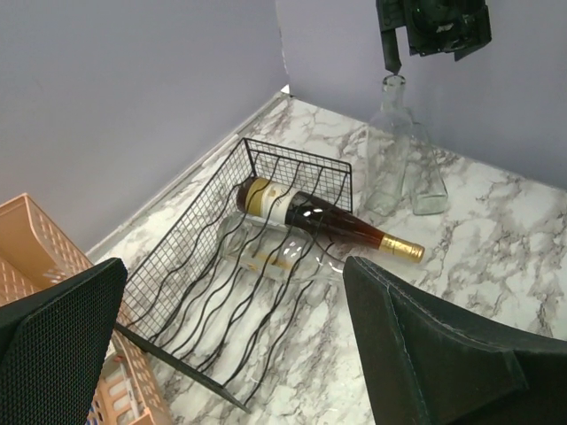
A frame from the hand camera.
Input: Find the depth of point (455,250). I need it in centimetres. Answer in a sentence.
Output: From where the picture was taken, point (455,250) is about 64.4 cm away.
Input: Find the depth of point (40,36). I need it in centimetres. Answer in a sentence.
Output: From where the picture was taken, point (40,36) is about 52.3 cm away.
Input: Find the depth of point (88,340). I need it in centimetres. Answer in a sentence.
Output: From where the picture was taken, point (88,340) is about 11.0 cm away.
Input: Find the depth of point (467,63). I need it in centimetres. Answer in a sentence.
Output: From where the picture was taken, point (467,63) is about 69.9 cm away.
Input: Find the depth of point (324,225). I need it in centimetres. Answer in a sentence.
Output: From where the picture was taken, point (324,225) is about 63.3 cm away.
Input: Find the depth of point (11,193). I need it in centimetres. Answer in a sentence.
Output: From where the picture was taken, point (11,193) is about 57.9 cm away.
